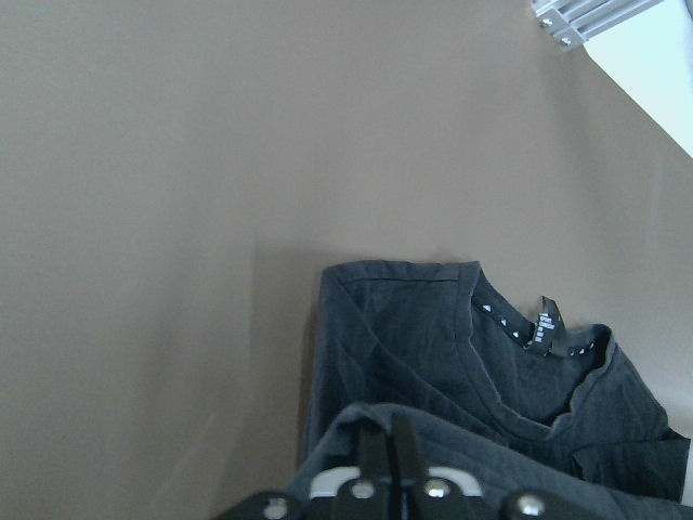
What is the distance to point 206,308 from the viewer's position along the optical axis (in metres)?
0.255

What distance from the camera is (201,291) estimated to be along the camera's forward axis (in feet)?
0.838

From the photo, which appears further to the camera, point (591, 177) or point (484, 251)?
point (591, 177)

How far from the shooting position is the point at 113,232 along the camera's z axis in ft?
0.776

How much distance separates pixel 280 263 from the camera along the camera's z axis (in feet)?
0.936

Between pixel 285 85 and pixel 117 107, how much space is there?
0.106m

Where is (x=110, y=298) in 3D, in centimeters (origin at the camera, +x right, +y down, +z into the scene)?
(-10.8, 1.6, 22.9)

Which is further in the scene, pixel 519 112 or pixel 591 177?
pixel 591 177

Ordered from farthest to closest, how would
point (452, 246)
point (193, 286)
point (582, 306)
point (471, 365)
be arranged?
point (582, 306)
point (452, 246)
point (471, 365)
point (193, 286)

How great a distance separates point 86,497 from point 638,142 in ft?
2.074

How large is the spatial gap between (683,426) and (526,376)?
0.257 m

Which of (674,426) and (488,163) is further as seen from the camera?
(674,426)

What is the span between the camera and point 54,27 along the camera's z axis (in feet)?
0.796

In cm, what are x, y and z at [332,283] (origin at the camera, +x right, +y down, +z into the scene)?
(-0.8, 1.2, 29.7)

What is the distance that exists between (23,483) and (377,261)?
0.694 feet

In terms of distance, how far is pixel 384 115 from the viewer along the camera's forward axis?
0.362 m

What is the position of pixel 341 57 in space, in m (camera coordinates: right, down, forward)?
(-0.004, -0.142, 0.348)

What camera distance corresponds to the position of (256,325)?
0.880 feet

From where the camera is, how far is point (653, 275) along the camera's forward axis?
0.553 meters

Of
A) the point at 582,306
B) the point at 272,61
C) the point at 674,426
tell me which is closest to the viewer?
the point at 272,61

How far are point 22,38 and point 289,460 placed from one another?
9.52 inches

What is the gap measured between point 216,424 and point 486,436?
0.192m

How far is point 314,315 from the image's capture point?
0.953 feet
